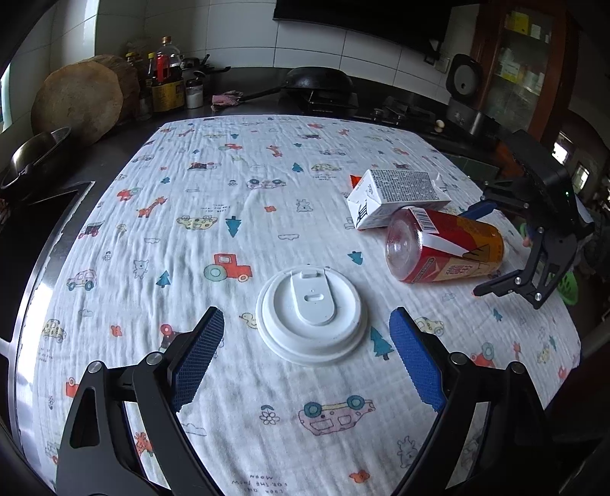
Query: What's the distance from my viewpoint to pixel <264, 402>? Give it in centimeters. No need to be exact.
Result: Its depth is about 14 centimeters.
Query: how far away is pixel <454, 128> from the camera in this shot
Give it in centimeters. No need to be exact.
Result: Close to 95 centimeters.
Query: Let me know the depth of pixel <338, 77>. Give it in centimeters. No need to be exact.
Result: Maybe 74 centimeters.
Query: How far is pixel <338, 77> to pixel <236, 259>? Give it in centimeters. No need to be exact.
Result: 87 centimeters
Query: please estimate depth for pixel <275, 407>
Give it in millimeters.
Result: About 135 millimeters.
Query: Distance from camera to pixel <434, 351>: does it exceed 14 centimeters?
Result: no
